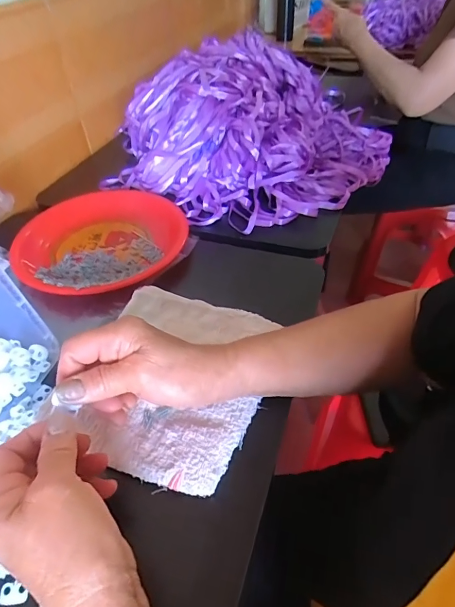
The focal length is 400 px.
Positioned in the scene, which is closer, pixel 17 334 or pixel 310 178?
pixel 17 334

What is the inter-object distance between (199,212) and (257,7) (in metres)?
1.215

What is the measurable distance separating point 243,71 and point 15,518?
0.656 m

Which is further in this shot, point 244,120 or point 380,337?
point 244,120

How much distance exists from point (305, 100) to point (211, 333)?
51.5cm

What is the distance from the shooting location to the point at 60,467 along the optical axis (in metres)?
0.243

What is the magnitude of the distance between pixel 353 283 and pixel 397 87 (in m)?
0.765

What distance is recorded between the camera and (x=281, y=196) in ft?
1.982

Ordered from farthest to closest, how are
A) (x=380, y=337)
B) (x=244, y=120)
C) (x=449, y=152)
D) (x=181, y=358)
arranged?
(x=449, y=152), (x=244, y=120), (x=380, y=337), (x=181, y=358)

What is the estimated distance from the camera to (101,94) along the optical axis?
2.981 feet

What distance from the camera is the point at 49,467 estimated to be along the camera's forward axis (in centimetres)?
24.0

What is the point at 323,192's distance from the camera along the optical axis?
0.625 metres

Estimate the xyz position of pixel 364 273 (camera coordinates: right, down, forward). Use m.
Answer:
(0.509, -0.110, 1.496)

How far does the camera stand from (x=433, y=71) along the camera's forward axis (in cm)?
87.1

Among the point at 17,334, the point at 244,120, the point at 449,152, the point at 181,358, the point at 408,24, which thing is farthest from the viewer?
the point at 408,24

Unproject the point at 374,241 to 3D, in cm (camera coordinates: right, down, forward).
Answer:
(50.4, -21.0, 137.3)

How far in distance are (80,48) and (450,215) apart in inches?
42.74

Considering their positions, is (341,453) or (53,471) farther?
(341,453)

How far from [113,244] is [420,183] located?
0.967 meters

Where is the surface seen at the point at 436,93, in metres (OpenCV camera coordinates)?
(0.476, -0.477, 0.913)

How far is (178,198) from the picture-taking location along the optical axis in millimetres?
635

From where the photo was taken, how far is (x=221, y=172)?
24.86 inches

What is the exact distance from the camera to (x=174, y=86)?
63.4cm
